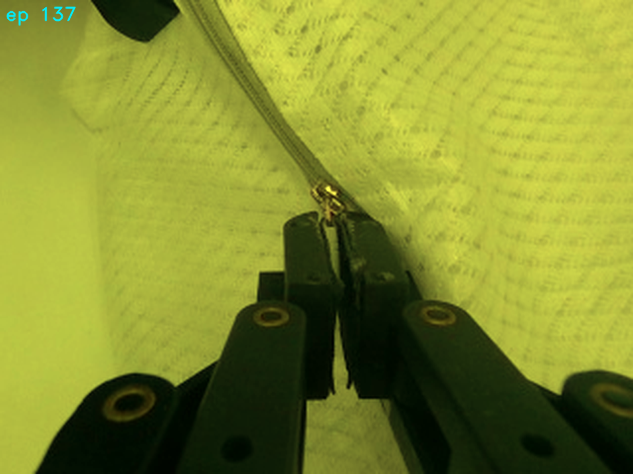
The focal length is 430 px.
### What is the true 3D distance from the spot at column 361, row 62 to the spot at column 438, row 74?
about 1.5 inches

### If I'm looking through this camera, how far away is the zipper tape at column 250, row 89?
about 4.0 inches

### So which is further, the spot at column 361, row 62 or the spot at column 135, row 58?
the spot at column 135, row 58

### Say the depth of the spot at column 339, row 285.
about 3.5 inches

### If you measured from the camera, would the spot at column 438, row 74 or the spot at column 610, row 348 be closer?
the spot at column 610, row 348

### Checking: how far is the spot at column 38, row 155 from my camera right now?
about 6.5 inches

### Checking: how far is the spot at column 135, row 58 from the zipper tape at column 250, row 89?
about 3.1 inches

